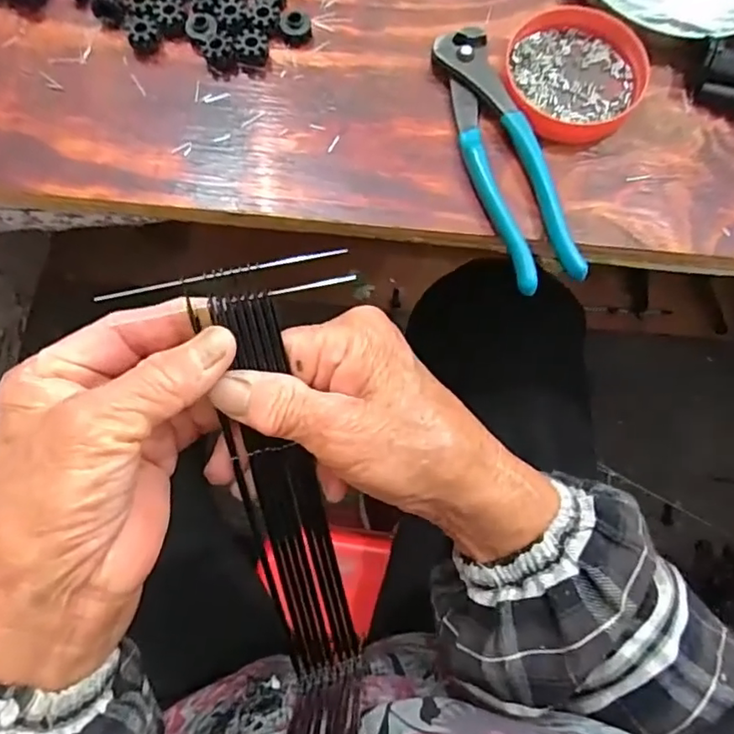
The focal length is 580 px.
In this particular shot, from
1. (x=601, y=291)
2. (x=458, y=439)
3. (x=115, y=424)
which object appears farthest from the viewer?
(x=601, y=291)

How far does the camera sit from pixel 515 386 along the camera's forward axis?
1.488 ft

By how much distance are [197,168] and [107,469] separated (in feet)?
0.664

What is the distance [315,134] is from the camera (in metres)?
0.336

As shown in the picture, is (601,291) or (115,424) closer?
(115,424)

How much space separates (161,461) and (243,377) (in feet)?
0.201

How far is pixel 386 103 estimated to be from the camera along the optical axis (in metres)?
0.342

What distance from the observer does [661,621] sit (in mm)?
239

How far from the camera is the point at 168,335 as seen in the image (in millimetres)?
235

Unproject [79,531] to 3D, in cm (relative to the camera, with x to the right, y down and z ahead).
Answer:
(-9.5, 5.4, 19.0)

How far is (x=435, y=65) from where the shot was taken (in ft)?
1.135

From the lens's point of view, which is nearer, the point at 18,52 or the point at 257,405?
the point at 257,405

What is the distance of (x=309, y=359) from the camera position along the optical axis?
0.234 m

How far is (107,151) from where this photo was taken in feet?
1.089

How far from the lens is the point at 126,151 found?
0.332 metres

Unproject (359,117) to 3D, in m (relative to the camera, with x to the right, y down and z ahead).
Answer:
(-0.005, -0.146, 0.339)

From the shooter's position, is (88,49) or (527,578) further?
(88,49)

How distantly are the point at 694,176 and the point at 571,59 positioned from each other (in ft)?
0.335

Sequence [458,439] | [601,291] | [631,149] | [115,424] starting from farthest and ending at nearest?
1. [601,291]
2. [631,149]
3. [458,439]
4. [115,424]

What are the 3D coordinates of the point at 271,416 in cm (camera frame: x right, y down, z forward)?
(-3.7, 2.0, 22.7)

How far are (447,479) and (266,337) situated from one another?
9.1cm

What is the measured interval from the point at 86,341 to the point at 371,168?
18.6 cm
